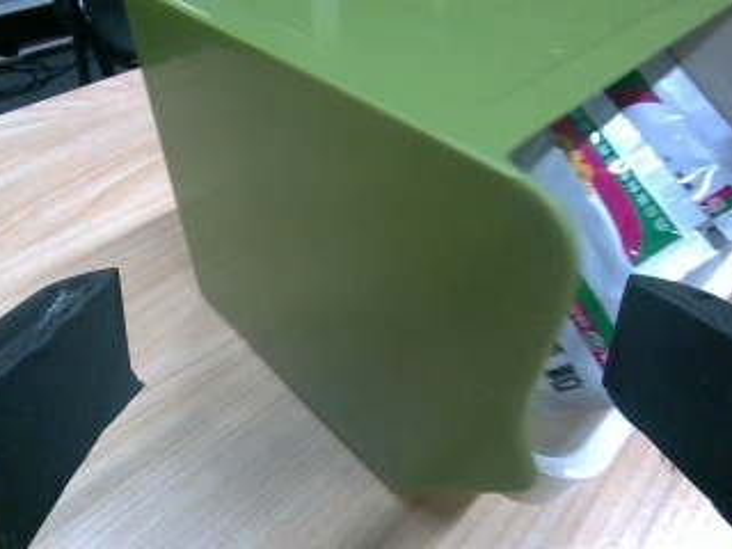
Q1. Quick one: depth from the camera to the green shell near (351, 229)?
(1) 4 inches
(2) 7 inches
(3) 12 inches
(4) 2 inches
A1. (1)

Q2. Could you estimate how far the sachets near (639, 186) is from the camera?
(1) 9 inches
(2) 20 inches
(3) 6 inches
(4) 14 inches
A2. (3)

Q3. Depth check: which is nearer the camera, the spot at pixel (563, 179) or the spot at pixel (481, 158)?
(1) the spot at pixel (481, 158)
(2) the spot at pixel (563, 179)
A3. (1)

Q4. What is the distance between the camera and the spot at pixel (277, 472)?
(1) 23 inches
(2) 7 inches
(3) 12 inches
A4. (2)

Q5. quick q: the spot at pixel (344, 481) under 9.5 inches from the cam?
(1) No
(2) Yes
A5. (2)

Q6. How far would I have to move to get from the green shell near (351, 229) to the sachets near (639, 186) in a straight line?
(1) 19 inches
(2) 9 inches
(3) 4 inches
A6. (3)

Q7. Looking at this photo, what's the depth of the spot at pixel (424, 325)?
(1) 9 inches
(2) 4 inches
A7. (2)

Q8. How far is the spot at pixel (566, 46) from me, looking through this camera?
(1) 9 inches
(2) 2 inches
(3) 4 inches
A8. (3)

